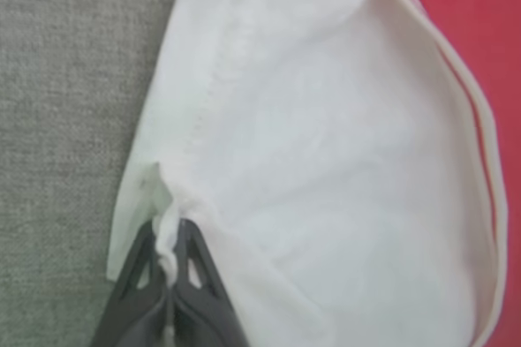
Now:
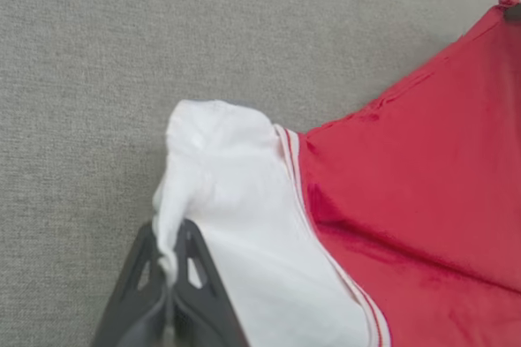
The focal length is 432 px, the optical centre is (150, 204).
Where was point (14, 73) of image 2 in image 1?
out of view
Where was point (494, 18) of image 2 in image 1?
out of view
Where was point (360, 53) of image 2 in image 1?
out of view
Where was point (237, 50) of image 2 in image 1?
out of view
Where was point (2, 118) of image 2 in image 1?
out of view
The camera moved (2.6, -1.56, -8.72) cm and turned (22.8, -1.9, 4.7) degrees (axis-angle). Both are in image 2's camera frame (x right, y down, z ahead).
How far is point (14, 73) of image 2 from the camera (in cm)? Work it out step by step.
Same point in image 1: out of view, so can't triangulate
Depth by eye ~ 21.3 cm
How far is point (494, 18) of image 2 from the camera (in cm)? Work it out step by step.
Same point in image 1: out of view, so can't triangulate
Depth by eye ~ 31.5 cm
